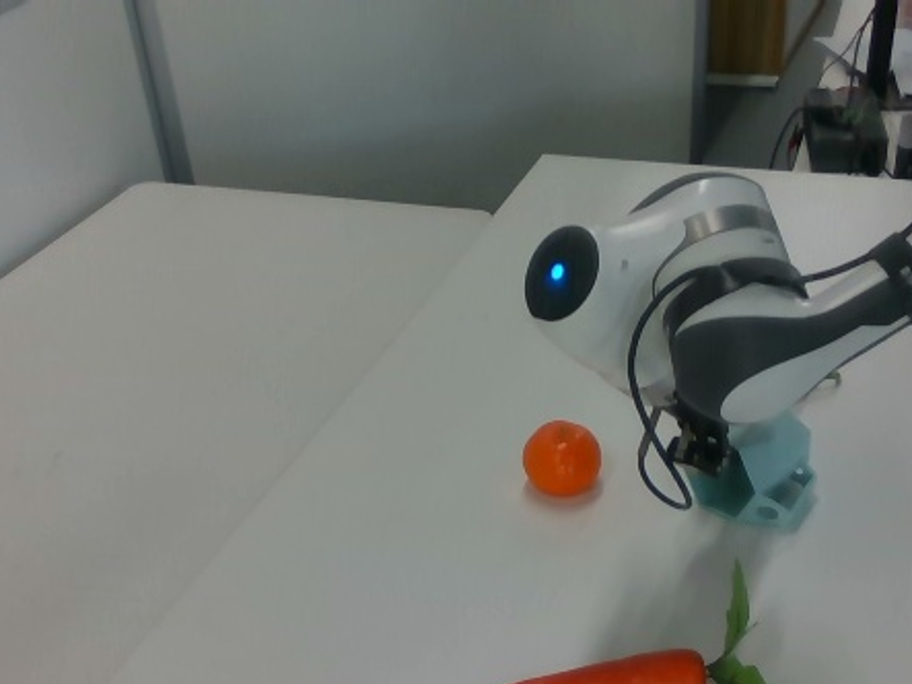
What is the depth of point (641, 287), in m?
0.880
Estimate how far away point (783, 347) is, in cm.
81.0
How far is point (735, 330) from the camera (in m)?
0.816
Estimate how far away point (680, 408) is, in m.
1.028
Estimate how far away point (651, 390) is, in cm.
97.2
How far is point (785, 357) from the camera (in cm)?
81.3
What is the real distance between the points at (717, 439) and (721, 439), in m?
0.004
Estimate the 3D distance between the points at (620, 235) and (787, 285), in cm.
11.7
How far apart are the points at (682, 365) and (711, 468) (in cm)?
26.5
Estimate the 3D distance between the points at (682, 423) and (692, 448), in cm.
2.3
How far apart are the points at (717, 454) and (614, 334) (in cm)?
26.0
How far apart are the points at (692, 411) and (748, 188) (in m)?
0.218
